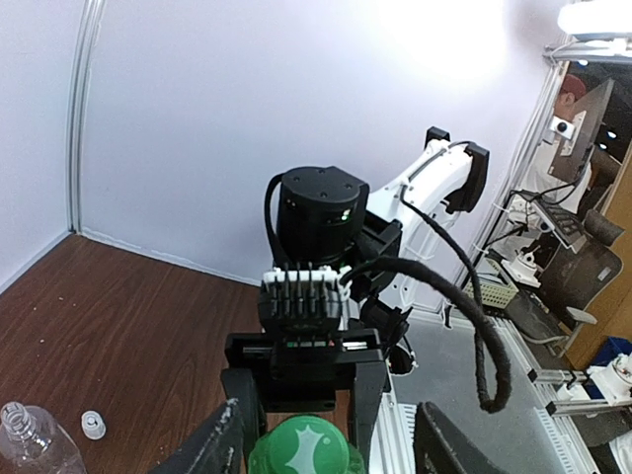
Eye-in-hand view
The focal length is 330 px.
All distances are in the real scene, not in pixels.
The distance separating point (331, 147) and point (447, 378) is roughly 21 inches.
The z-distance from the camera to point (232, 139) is 26 inches.
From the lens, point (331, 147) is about 26 inches away.
